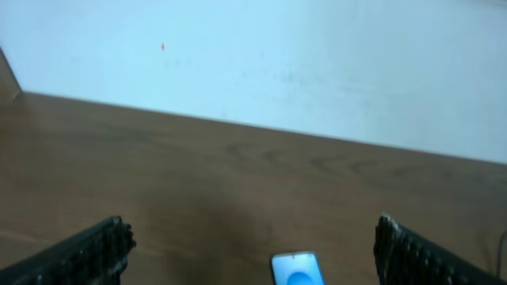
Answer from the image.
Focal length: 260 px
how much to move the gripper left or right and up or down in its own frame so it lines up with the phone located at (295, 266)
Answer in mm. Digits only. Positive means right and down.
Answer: [+60, +268]
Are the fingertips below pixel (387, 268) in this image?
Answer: no
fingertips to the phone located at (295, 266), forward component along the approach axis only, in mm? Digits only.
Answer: 197
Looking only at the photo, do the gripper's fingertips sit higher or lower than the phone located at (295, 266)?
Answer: higher
